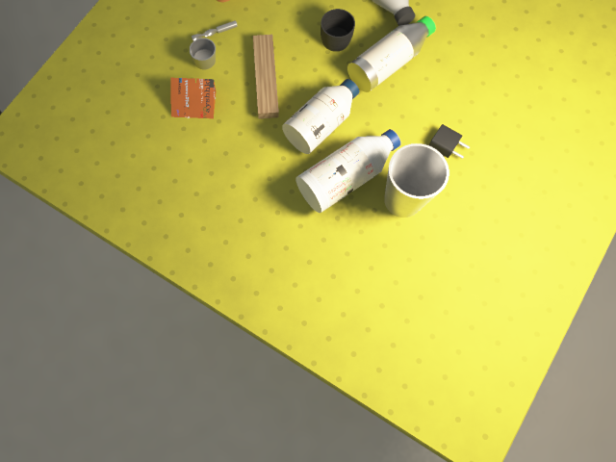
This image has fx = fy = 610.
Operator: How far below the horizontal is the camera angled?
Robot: roughly 72 degrees
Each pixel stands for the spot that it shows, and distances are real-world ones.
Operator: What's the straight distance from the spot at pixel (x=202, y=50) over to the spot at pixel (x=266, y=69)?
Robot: roughly 113 millimetres
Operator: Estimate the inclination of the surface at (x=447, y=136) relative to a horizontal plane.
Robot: roughly 0 degrees
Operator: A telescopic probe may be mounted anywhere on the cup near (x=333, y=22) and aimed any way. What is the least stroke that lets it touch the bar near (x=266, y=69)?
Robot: roughly 77 millimetres
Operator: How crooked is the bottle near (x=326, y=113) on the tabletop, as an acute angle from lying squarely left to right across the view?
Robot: roughly 47 degrees
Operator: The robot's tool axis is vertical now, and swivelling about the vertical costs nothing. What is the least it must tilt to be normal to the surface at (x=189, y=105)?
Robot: roughly 36 degrees
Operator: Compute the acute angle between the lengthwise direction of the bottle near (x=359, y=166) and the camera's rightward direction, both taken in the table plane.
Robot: roughly 36 degrees
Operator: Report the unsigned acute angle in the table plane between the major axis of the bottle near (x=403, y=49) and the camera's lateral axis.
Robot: roughly 41 degrees
